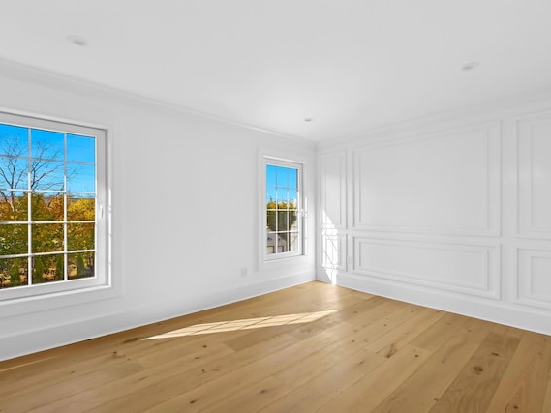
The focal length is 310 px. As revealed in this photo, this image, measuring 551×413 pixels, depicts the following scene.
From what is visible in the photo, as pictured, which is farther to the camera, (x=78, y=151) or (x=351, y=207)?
(x=351, y=207)

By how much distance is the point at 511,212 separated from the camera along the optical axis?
3.16 metres

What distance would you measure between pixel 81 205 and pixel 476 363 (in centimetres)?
376

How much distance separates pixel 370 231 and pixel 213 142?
8.27ft

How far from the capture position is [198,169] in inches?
148

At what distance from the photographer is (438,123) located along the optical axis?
12.2 feet

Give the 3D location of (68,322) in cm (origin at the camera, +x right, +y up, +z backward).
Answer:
(-189, -106, -283)

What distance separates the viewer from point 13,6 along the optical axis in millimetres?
1817

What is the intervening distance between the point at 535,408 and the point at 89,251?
12.2ft

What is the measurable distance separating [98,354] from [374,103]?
3.59 m

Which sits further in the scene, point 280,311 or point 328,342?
point 280,311

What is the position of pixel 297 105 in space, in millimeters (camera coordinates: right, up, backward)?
(251, 1125, -3420)

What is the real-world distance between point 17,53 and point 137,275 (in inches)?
84.7

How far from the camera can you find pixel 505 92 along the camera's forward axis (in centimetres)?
302

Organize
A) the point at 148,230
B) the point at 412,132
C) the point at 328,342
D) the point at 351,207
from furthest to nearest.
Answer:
1. the point at 351,207
2. the point at 412,132
3. the point at 148,230
4. the point at 328,342

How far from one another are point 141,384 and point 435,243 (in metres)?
3.41

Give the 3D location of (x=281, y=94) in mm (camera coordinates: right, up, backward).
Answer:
(61, 1137, -3101)

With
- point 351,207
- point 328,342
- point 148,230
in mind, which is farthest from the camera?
point 351,207

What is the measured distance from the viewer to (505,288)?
10.6 ft

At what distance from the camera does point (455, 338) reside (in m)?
2.89

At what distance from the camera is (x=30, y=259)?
8.99ft

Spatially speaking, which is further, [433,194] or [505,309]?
[433,194]

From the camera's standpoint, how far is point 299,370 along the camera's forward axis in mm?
2348
